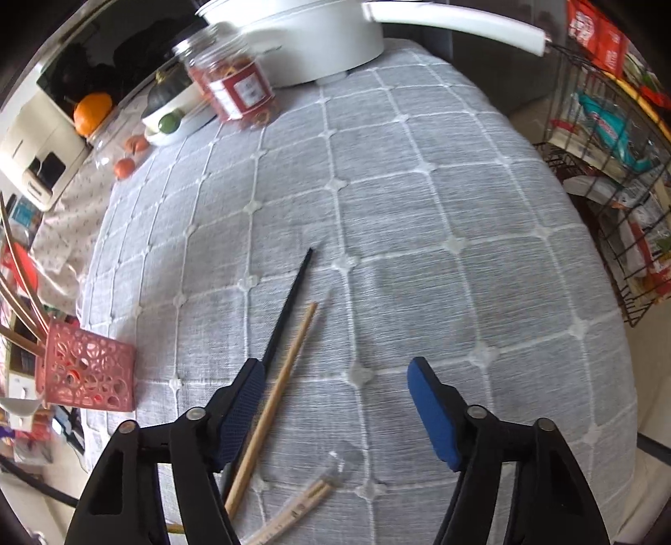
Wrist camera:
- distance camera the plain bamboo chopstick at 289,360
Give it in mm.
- 150 mm
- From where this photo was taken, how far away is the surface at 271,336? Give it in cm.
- 15.8 cm
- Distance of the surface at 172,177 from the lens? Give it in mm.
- 258 mm
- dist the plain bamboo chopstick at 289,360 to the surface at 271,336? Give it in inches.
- 0.8 in
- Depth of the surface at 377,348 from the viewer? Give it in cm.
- 14.2 cm
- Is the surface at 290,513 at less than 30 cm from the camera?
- Yes
